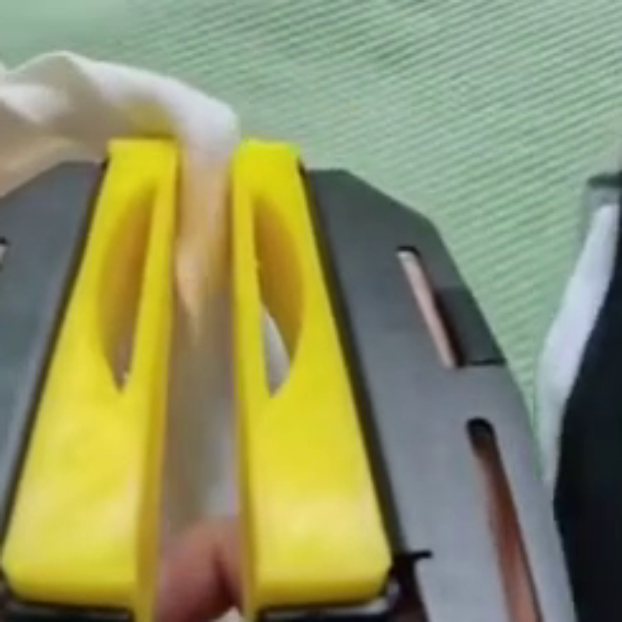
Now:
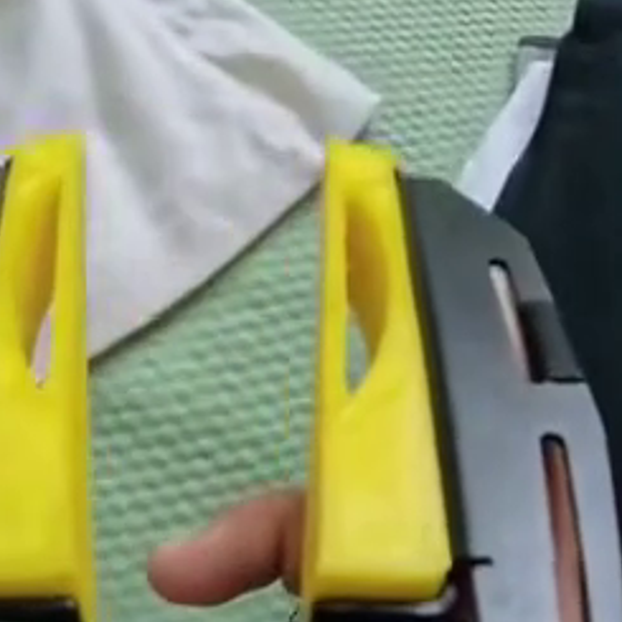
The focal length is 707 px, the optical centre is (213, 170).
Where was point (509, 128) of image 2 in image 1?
[583, 286]
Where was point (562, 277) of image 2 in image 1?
out of view
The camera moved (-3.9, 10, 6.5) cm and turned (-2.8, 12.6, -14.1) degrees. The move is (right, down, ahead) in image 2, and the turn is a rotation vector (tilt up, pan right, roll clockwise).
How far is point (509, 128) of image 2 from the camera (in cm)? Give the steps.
In image 1: (583, 286)
Lens distortion: too large to triangulate
Depth by eye ≈ 31.7 cm
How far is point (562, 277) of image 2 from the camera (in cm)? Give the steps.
In image 1: out of view, so can't triangulate
Depth by eye ≈ 23.0 cm
